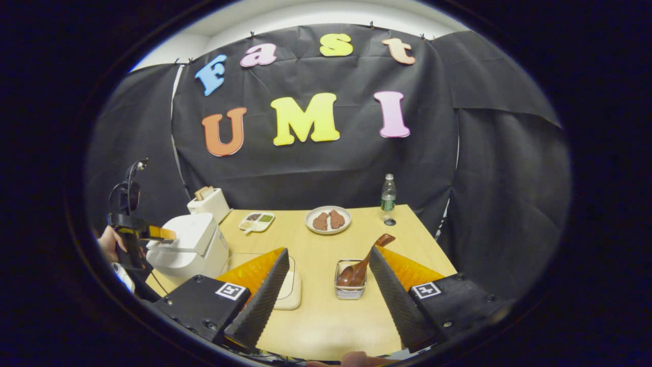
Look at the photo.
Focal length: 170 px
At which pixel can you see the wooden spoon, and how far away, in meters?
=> [364, 262], 0.332 meters
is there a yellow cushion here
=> no
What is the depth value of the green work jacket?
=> No green work jacket in view, so I can't say.
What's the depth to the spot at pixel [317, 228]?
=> 0.657 meters
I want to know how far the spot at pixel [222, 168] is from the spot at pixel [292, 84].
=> 0.698 meters
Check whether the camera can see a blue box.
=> no
